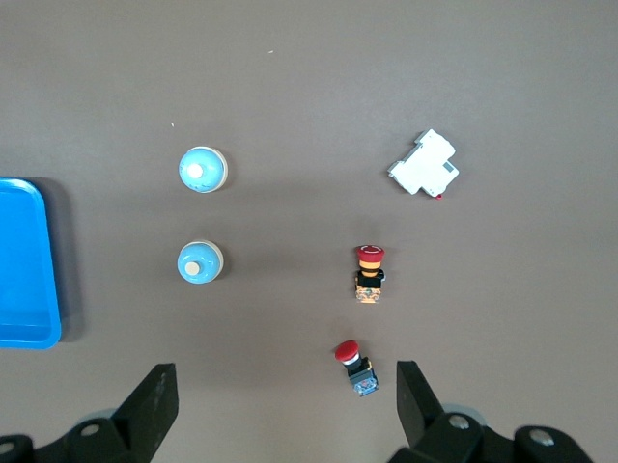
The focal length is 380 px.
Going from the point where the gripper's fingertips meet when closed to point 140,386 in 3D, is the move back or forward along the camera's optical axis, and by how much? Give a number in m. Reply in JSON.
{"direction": "back", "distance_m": 0.033}

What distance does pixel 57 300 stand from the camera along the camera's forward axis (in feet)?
1.824

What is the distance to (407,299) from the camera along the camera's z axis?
55.1cm

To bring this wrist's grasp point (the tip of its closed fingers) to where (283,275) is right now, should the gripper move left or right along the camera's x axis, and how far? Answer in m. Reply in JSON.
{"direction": "left", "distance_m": 0.031}

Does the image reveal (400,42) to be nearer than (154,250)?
Yes

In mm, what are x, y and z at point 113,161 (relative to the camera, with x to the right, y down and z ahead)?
(-285, -103, 534)

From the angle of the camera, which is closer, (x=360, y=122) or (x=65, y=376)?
(x=360, y=122)

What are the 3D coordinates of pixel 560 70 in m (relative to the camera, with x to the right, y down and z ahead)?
(0.318, -0.207, 0.472)

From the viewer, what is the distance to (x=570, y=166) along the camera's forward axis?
49.5cm

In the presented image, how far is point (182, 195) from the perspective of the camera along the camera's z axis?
1.768 ft

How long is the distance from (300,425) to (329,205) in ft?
1.201

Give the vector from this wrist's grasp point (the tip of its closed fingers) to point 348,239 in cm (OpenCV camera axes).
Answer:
(6.3, -5.0, 37.3)

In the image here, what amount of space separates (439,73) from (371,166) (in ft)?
0.480

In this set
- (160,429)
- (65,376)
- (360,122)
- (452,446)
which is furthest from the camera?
(65,376)

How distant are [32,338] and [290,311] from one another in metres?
0.406

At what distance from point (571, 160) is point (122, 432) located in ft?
1.895

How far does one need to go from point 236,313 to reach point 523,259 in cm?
42.8

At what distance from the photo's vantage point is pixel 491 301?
1.781 ft

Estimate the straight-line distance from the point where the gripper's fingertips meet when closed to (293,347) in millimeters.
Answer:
433

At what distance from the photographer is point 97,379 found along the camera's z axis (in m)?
0.615

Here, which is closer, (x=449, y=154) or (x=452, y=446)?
(x=452, y=446)

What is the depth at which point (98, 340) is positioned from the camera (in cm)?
59.9

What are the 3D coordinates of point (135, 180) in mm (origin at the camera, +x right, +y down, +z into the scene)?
(-254, -76, 539)

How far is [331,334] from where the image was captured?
57.1 centimetres

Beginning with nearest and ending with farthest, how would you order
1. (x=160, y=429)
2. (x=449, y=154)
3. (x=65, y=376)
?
(x=160, y=429) → (x=449, y=154) → (x=65, y=376)

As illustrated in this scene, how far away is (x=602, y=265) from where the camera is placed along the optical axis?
1.710 feet

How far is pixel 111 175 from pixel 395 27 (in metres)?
0.440
